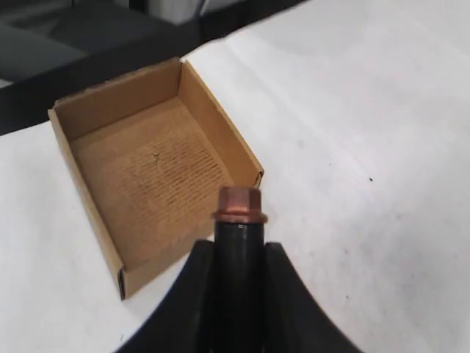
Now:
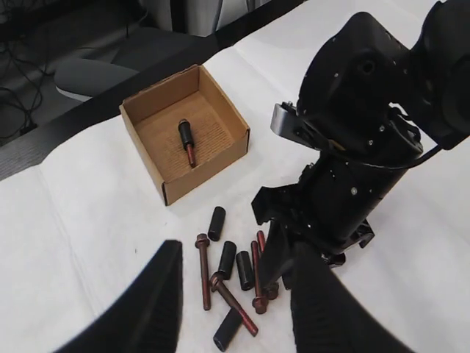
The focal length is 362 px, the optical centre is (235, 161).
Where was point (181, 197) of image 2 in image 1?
[150, 282]
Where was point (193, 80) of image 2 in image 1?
[171, 80]
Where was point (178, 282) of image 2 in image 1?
on the gripper
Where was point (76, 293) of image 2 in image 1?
out of view
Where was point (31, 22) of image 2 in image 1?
out of view
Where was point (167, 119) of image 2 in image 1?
[129, 137]
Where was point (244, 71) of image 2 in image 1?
[241, 75]
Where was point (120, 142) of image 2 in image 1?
[46, 170]
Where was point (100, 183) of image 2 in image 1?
[2, 247]
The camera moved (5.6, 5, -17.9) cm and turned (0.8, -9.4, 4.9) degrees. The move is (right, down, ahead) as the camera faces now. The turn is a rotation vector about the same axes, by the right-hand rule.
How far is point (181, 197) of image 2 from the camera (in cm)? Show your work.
Same point in image 1: (150, 282)
Lens distortion: small
Corrected for the turn = (150, 282) rotated by (-0.8, 9.4, -4.9) degrees = (221, 289)
Disparity in y = 289 - 197 = 92 px
Pixels from centre = 289 - 161 = 128 px
Depth = (focal length * move down - pixels from centre * move ahead) / disparity = (362 * 5 - 128 * (-17.9)) / 92 = (1810 - (-2291.2)) / 92 = 4101.2 / 92 = 44.6 cm
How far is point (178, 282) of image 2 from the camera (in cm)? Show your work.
Same point in image 1: it moves with the camera, so can't triangulate
Depth ~ 10.6 cm
